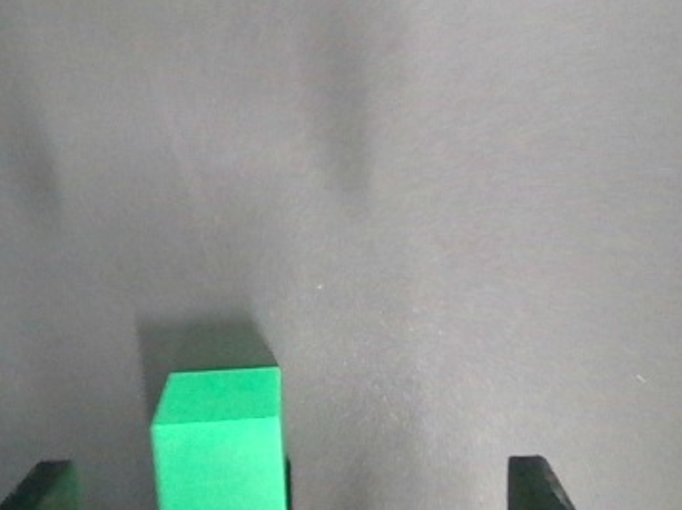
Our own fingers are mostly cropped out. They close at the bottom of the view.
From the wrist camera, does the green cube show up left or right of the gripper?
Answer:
left
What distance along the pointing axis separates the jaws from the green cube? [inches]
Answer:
1.3 inches
